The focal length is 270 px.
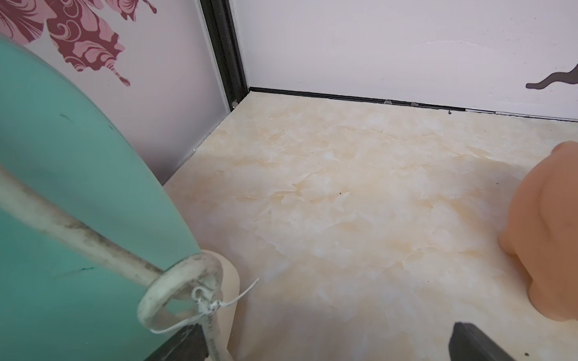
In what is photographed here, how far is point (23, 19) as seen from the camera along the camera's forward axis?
0.25 meters

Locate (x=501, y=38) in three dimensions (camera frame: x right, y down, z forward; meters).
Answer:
(0.288, -0.180, 0.331)

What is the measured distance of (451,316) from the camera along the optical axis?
172 mm

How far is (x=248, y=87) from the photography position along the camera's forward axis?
50.9 cm

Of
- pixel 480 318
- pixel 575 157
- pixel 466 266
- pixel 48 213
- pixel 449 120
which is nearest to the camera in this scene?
pixel 48 213

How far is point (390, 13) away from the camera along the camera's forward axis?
363 millimetres

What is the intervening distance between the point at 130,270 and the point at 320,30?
411 mm

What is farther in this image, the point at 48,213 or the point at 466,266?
the point at 466,266

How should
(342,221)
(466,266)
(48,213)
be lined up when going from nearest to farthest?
(48,213) → (466,266) → (342,221)

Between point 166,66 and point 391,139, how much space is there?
0.31 metres

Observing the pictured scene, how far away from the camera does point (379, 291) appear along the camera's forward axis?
193 mm

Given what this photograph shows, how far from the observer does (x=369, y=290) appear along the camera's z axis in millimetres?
195

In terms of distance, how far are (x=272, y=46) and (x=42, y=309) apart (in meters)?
0.44

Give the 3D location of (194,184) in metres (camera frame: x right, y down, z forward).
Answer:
(-0.101, 0.005, 0.308)

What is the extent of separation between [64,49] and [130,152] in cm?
22.6

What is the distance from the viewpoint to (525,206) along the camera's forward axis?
0.16 meters

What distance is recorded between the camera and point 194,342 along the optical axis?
0.310ft

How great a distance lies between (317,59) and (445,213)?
1.015 ft

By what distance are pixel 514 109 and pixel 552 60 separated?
0.231ft

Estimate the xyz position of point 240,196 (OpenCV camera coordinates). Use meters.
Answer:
(-0.049, 0.016, 0.286)

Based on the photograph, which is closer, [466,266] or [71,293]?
[71,293]

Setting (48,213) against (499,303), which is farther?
(499,303)

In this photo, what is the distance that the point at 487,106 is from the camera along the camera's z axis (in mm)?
381
